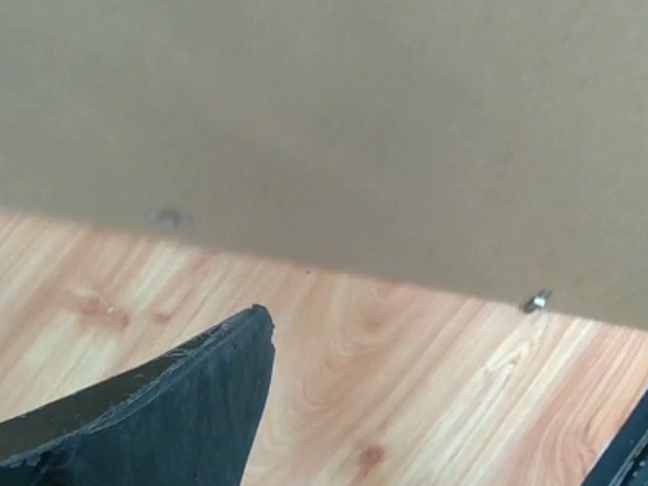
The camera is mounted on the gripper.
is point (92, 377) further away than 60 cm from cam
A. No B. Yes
A. No
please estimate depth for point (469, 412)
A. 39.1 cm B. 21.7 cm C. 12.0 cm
A. 39.1 cm
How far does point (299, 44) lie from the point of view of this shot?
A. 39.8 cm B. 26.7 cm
B. 26.7 cm
